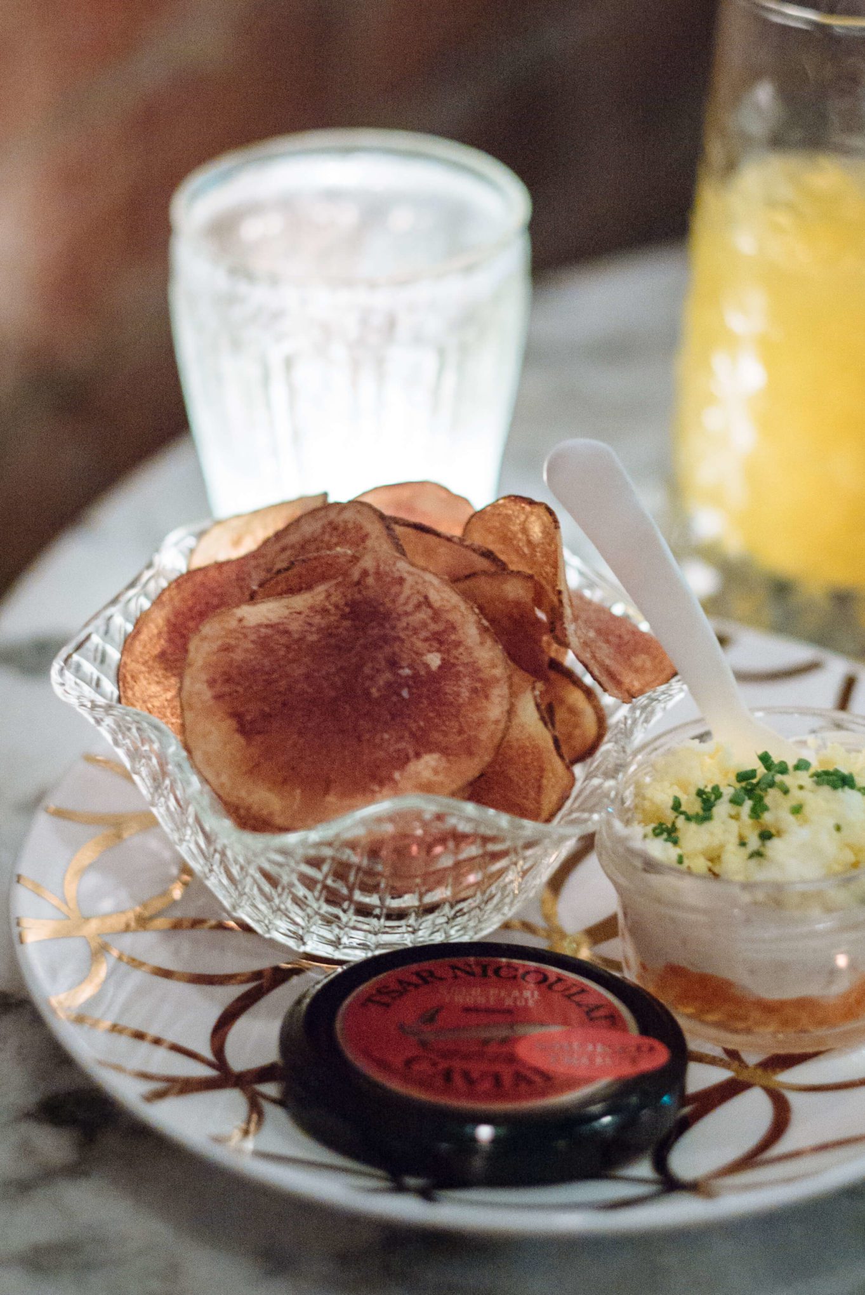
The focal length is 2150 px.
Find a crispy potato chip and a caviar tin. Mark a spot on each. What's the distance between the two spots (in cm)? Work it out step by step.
Crispy potato chip: pixel (344, 694), depth: about 35.0 cm
Caviar tin: pixel (482, 1066), depth: about 31.9 cm
Gap across the image: about 5.9 cm
Depth gap = 35.0 - 31.9 = 3.1 cm
Straight-line distance = sqrt(gap across the image^2 + depth gap^2) = sqrt(5.9^2 + 3.1^2) = 6.7 cm
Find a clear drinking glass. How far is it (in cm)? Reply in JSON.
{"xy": [348, 313], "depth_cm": 45.3}
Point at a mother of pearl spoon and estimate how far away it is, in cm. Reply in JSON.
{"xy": [658, 588], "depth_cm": 37.7}
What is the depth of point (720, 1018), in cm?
34.6
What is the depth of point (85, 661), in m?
0.379
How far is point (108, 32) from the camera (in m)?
0.610
